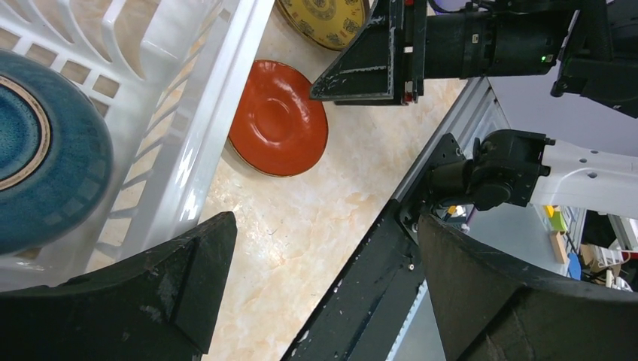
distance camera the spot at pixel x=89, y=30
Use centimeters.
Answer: 24.1 centimeters
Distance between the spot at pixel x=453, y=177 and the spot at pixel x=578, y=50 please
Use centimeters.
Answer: 21.6 centimeters
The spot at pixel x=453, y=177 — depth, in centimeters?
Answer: 43.4 centimeters
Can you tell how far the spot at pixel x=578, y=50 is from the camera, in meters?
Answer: 0.241 meters
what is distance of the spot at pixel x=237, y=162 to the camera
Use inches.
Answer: 12.1 inches
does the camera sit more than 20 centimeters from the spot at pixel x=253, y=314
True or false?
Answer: True
